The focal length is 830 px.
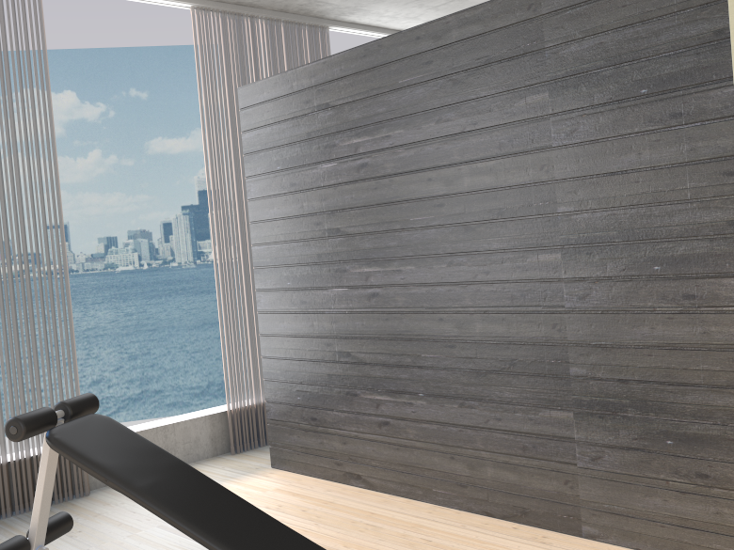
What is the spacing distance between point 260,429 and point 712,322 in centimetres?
311

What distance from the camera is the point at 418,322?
3.80 m

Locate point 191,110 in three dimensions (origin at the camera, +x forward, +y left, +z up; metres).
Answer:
(33.07, 7.00, 6.57)

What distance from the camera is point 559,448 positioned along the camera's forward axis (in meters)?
3.31

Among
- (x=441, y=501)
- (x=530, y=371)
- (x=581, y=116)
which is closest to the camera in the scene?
(x=581, y=116)

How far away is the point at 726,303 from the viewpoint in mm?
2801

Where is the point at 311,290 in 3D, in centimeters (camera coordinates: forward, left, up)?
(432, 29, -8)

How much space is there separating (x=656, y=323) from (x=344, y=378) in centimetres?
169

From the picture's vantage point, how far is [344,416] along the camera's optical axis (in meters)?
4.21

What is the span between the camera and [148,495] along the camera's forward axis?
2.61m

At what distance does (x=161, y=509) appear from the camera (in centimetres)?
259

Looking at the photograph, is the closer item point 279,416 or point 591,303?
point 591,303

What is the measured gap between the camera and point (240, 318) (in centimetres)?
514

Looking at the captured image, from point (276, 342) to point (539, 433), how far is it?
1706mm

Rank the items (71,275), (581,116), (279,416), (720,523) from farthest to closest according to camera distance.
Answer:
(71,275), (279,416), (581,116), (720,523)

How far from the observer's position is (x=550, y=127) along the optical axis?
3.22 m

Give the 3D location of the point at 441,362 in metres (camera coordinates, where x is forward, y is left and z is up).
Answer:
(3.72, -0.33, -0.39)

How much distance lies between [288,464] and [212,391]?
2967 cm

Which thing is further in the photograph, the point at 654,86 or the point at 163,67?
the point at 163,67

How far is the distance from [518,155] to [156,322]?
30948 mm

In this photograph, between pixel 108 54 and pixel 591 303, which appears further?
pixel 108 54

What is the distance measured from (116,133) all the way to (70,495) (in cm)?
3001

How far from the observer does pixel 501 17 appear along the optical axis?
334 centimetres
